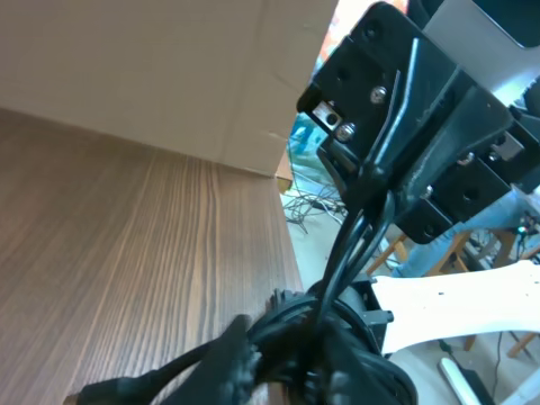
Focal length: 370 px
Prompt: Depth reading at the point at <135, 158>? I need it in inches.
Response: ~29.6 in

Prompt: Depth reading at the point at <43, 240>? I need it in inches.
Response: ~19.6 in

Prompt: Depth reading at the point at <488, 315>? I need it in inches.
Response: ~14.1 in

